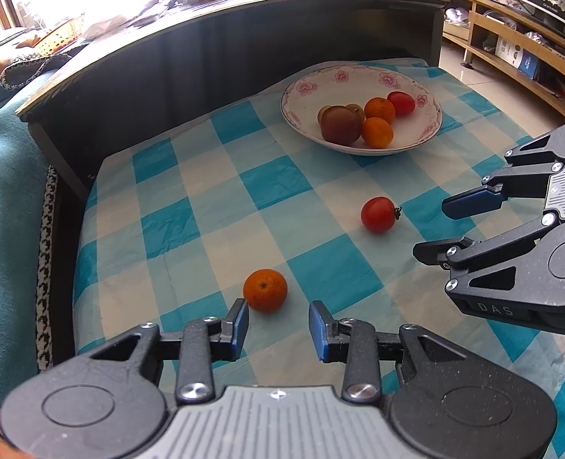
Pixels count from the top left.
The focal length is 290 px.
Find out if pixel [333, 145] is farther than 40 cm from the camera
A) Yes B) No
B) No
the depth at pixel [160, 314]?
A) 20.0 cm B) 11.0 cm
A) 20.0 cm
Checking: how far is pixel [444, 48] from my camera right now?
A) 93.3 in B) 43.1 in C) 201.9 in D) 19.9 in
B) 43.1 in
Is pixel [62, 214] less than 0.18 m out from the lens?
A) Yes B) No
B) No
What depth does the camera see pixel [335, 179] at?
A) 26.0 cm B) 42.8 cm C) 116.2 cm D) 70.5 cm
A) 26.0 cm
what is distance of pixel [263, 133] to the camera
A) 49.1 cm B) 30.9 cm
B) 30.9 cm
